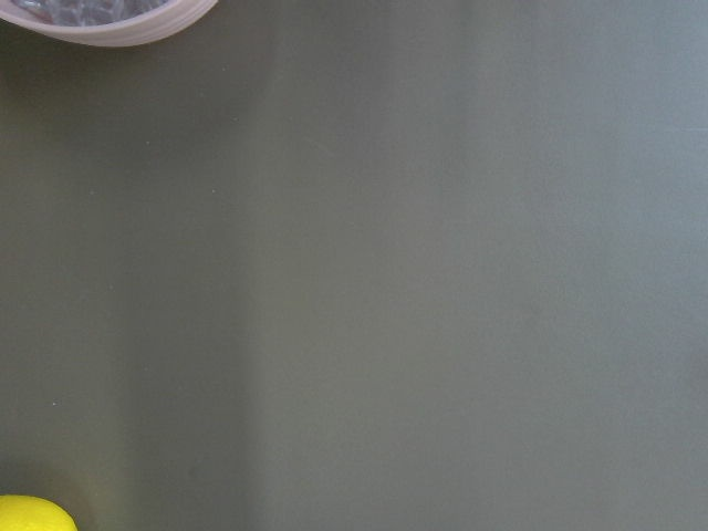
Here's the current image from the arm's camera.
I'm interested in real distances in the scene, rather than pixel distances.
Distance (pixel column 487, row 490, pixel column 178, row 72) - 15.2in
depth at pixel column 667, row 221 - 15.3in
estimated depth of pixel column 487, row 490 - 15.3in
